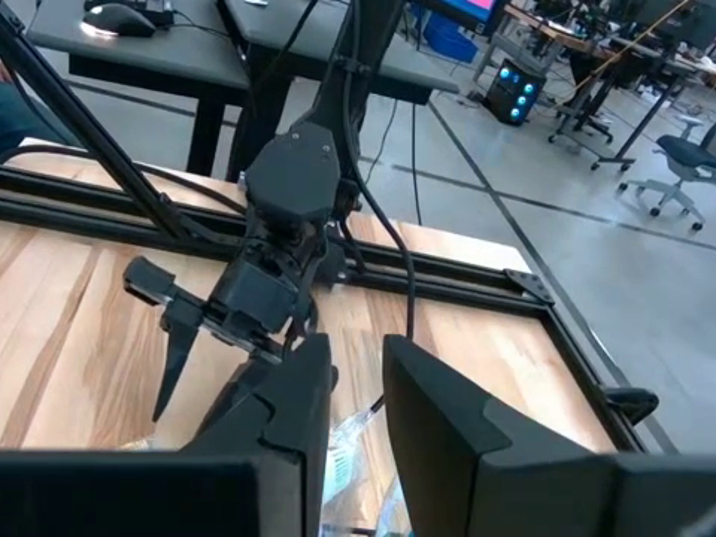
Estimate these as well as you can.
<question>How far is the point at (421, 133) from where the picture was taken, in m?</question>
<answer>3.91 m</answer>
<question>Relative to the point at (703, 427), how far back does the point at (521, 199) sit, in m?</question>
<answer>1.32 m</answer>
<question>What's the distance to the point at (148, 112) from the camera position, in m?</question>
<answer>2.57 m</answer>
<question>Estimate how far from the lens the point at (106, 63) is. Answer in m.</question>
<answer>0.75 m</answer>
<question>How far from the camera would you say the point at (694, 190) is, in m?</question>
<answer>5.15 m</answer>
